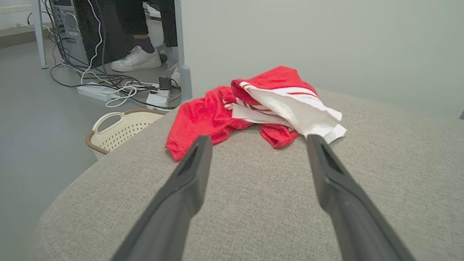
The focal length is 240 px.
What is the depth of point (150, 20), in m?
1.425
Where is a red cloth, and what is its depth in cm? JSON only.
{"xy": [203, 115], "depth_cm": 35.5}
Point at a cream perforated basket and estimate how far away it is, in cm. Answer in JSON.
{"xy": [136, 115], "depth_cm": 79.0}
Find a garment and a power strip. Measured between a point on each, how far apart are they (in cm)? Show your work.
Garment: pixel (272, 100), depth ≈ 31.1 cm
Power strip: pixel (90, 91), depth ≈ 120.3 cm
Offset in the image plane ≈ 89.6 cm
Depth offset = 120.3 − 31.1 = 89.2 cm
Straight-line distance = √(offset in the image plane² + depth offset²) = √(89.6² + 89.2²) = 126.4 cm
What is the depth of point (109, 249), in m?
0.192
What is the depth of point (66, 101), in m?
1.144
